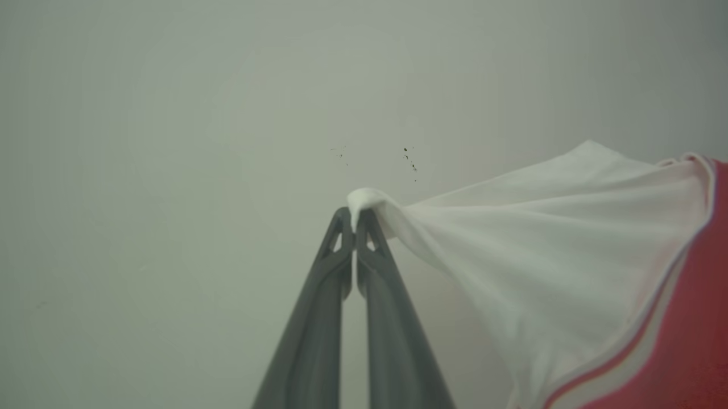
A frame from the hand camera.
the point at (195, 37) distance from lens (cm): 38.0
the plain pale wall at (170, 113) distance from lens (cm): 37.7
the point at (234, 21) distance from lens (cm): 38.9
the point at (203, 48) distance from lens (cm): 38.2
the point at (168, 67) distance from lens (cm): 37.6
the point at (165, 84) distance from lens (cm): 37.7
